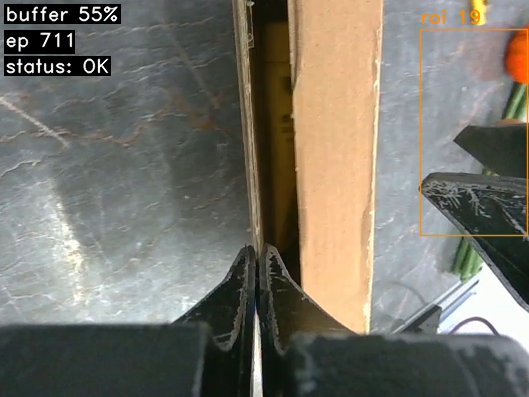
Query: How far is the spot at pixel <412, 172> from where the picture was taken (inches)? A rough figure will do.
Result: 18
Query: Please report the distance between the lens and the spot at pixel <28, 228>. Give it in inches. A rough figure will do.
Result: 7
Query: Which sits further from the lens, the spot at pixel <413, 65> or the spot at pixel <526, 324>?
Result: spot at pixel <526, 324>
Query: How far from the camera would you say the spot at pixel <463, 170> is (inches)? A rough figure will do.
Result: 22
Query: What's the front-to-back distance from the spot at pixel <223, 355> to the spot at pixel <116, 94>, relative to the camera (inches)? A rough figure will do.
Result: 6
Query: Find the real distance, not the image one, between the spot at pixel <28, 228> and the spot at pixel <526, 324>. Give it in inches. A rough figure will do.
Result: 34
